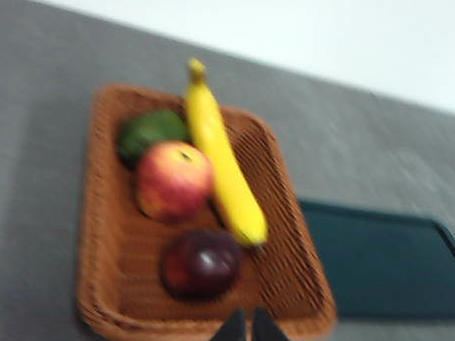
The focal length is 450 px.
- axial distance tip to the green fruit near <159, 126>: 33.0 centimeters
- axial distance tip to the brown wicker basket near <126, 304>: 20.1 centimeters
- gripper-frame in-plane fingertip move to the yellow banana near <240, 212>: left 0.9 centimeters, down 7.5 centimeters
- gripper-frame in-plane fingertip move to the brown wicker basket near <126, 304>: left 9.7 centimeters, down 11.9 centimeters
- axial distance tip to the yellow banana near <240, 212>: 28.9 centimeters
